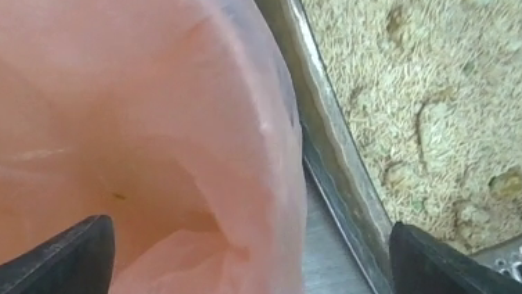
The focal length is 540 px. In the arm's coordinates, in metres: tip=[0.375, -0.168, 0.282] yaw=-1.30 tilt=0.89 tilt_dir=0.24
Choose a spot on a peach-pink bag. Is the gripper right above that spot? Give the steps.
Peach-pink bag: at (46, 53)
Where the gripper would land: (247, 221)
Error right in the picture ≈ -0.080 m
Error up in the picture ≈ 0.062 m
Picture right, in the arm's axes = (cos(yaw), sin(yaw)) = (cos(-1.30), sin(-1.30)) = (0.267, -0.964)
Picture up, in the arm's axes = (-sin(yaw), cos(yaw)) = (0.964, 0.267)
Move = error right * picture right + error up * picture up = -0.080 * (0.267, -0.964) + 0.062 * (0.964, 0.267) = (0.038, 0.094) m
Goal = tip + move = (0.375, -0.168) + (0.038, 0.094) = (0.413, -0.074) m
Distance to move = sqrt(0.038^2 + 0.094^2) = 0.101 m
Lined up (within 0.02 m)? 0.101 >= 0.02, so no
